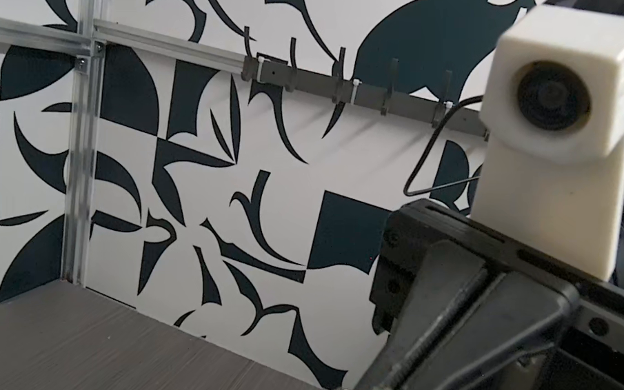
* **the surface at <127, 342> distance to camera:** 0.744 meters
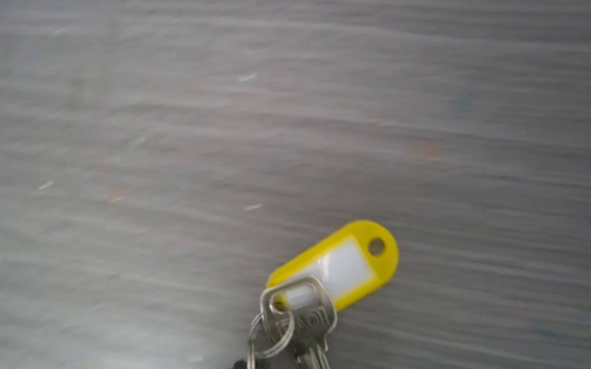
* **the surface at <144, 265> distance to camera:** 0.101 meters
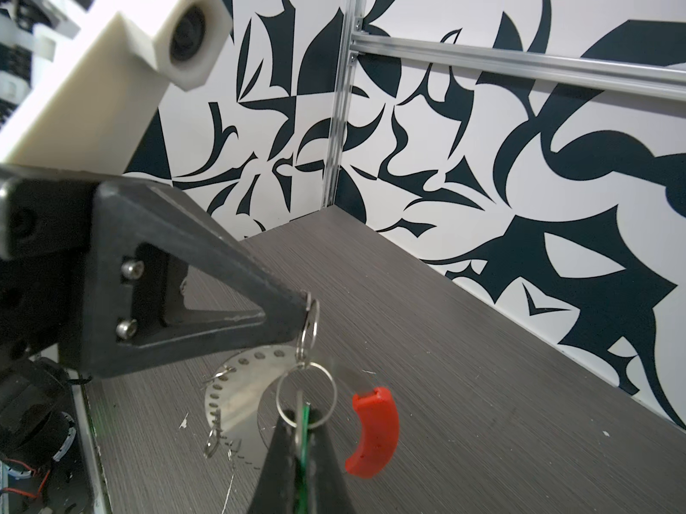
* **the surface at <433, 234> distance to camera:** 0.760 meters
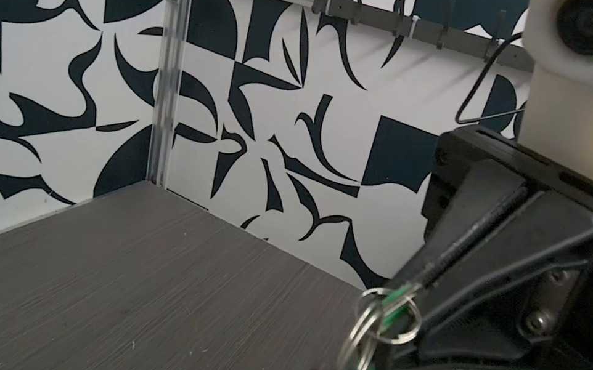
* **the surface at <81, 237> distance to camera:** 0.736 meters
